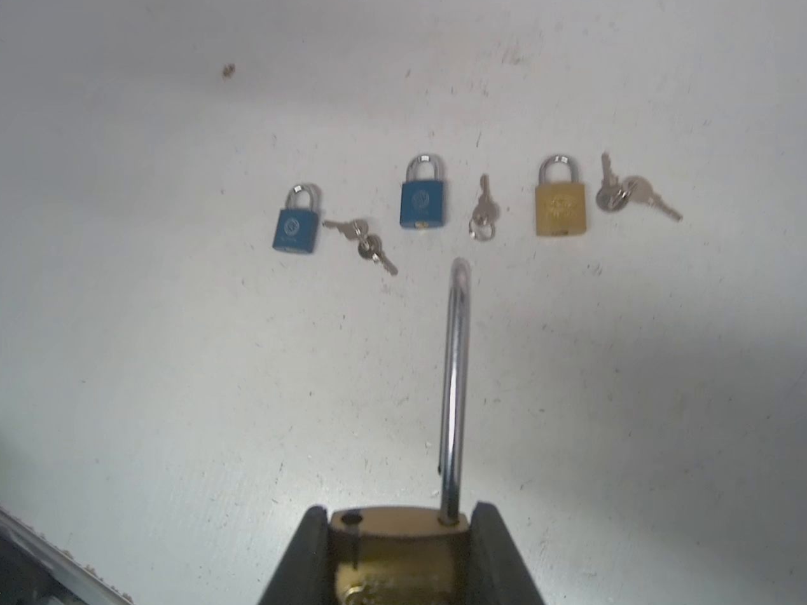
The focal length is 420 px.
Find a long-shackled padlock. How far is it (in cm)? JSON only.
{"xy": [561, 196], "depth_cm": 22.4}
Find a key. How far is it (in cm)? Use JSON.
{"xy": [638, 187], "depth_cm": 22.4}
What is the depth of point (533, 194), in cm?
23.9
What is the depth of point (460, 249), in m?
0.24
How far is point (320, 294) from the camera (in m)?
0.26
